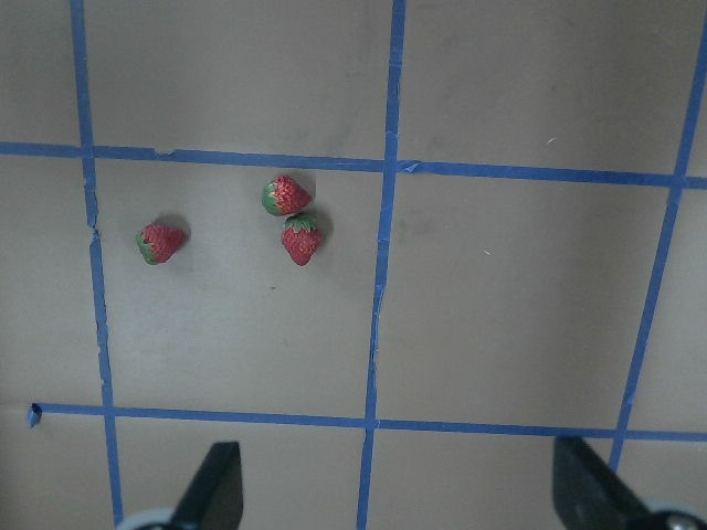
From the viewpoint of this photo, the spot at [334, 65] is 39.3 centimetres away.
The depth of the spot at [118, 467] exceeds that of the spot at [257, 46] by 10.4 centimetres.
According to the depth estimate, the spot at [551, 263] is 43.7 centimetres from the camera.
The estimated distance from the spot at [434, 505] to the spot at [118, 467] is 30.9 centimetres.
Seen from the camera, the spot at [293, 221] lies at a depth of 40.5 centimetres.
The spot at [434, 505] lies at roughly 50.5 centimetres from the camera.
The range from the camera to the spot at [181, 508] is 11.1 centimetres.
